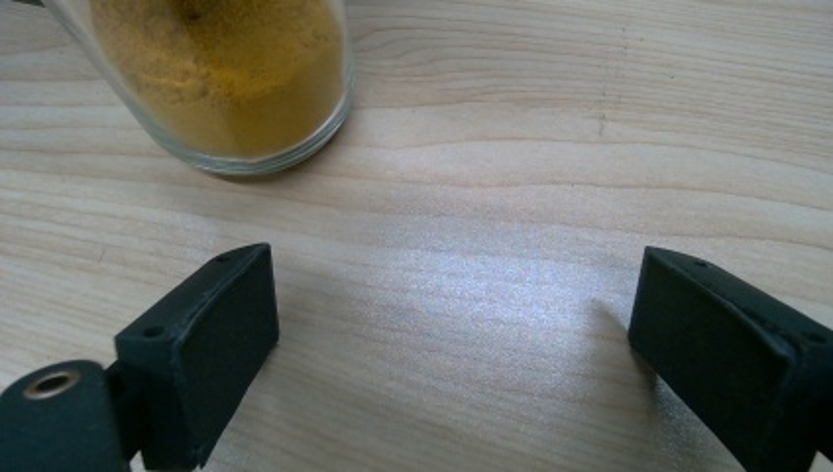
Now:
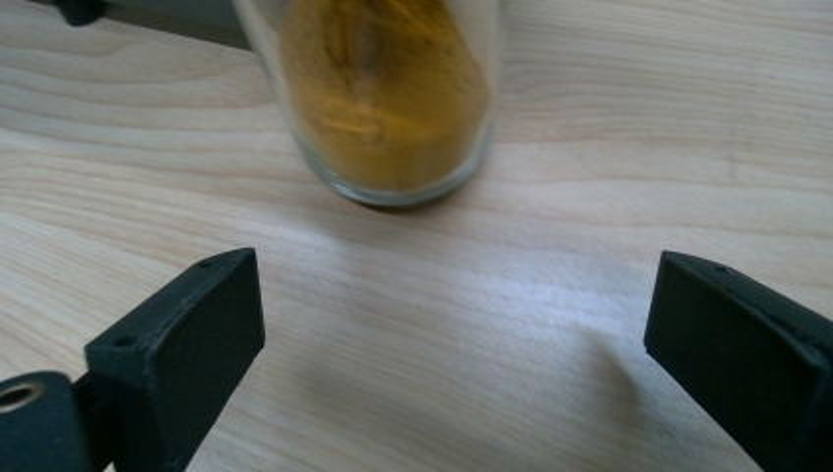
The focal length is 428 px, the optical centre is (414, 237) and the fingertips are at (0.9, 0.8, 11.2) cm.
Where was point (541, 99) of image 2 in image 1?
[416, 64]
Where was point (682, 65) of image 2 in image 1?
[557, 30]
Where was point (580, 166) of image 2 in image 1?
[453, 129]
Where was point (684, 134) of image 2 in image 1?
[557, 95]
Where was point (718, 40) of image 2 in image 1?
[591, 5]
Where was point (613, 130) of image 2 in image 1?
[488, 93]
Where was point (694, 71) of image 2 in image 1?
[569, 35]
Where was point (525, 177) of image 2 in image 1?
[395, 142]
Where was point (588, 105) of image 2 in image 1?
[463, 69]
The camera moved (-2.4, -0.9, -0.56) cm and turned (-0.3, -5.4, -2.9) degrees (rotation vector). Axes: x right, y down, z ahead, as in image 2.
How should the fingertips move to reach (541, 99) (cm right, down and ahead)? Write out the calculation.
Same point in image 1: (416, 64)
Lens distortion: small
Corrected for the turn = (416, 64) rotated by (0.3, 5.4, 2.9) degrees = (465, 62)
Shift in x = 465 - 541 = -76 px
Pixels from centre = 465 - 414 = 51 px
Depth = (focal length * move right - pixels from centre * move ahead) / shift = (428 * (-2.4) - 51 * (-0.56)) / (-76) = (-1027.2 - (-28.56)) / (-76) = -998.64 / (-76) = 13.1 cm
Right of the camera = (x - centre x) * depth / focal length = (541 - 414) * 13.1 / 428 = 3.9 cm
Down from the camera = (y - centre y) * depth / focal length = (99 - 237) * 13.1 / 428 = -4.2 cm
From the fingertips = (right, down, depth) - fingertips = (3.9, -4.2, 13.1) - (0.9, 0.8, 11.2) = (3.0, -5.0, 1.9) cm
If I closed now, would that point be between the fingertips? no
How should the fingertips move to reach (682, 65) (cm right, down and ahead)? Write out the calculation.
Same point in image 1: (557, 30)
Lens distortion: small
Corrected for the turn = (557, 30) rotated by (0.3, 5.4, 2.9) degrees = (615, 28)
Shift in x = 615 - 682 = -67 px
Pixels from centre = 615 - 414 = 201 px
Depth = (focal length * move right - pixels from centre * move ahead) / shift = (428 * (-2.4) - 201 * (-0.56)) / (-67) = (-1027.2 - (-112.56)) / (-67) = -914.64 / (-67) = 13.7 cm
Right of the camera = (x - centre x) * depth / focal length = (682 - 414) * 13.7 / 428 = 8.6 cm
Down from the camera = (y - centre y) * depth / focal length = (65 - 237) * 13.7 / 428 = -5.5 cm
From the fingertips = (right, down, depth) - fingertips = (8.6, -5.5, 13.7) - (0.9, 0.8, 11.2) = (7.7, -6.3, 2.5) cm
If I closed now, would that point be between the fingertips? no
